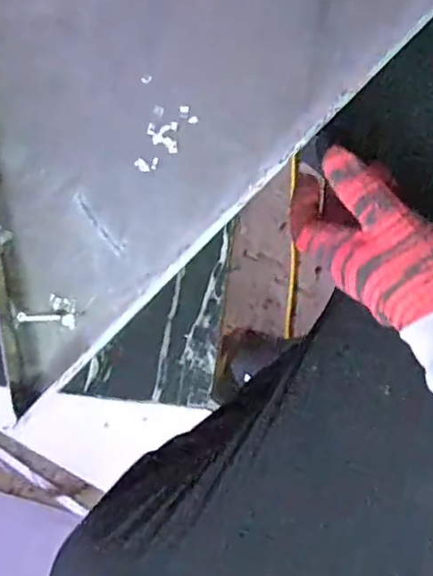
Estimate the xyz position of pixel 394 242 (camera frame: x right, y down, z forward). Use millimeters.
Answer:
(101, -28, 327)

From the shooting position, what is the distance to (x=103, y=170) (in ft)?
1.302

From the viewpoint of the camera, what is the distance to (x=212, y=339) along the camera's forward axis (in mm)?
391

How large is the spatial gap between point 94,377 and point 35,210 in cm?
11.5

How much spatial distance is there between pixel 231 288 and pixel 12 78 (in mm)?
608

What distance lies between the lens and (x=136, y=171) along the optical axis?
0.394 m

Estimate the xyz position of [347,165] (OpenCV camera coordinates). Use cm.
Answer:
(7.8, -7.4, 33.5)

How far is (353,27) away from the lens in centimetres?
38.5

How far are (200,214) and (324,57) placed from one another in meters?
0.140

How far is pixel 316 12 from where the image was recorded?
15.21 inches

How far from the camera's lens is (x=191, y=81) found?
39.3 cm

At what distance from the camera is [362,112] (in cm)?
48.8

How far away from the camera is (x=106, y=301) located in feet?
1.297

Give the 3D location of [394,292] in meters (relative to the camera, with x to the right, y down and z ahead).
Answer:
(0.101, 0.000, 0.332)

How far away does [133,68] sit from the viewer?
0.398 m
